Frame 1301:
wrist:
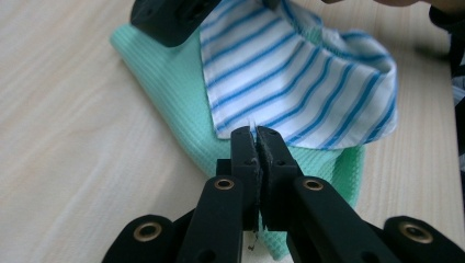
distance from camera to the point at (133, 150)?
0.141 m

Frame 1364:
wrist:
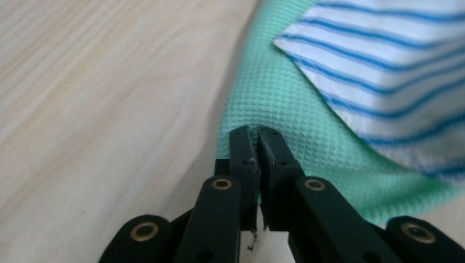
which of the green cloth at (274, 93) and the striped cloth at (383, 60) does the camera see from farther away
the striped cloth

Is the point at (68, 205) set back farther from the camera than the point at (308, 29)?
nope

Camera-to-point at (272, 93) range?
0.101 m

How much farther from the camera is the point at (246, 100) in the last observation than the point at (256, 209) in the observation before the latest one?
0.022 m

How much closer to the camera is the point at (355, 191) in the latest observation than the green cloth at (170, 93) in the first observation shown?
0.049 m

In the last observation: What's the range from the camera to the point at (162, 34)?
0.135 m

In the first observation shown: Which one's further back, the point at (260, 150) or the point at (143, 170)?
the point at (143, 170)

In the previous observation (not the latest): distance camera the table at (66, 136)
0.138 m

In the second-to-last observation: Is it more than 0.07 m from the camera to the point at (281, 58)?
yep

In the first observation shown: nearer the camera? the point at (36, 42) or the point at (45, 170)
the point at (45, 170)

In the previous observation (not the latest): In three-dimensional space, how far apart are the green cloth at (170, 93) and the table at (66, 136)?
0.065 m

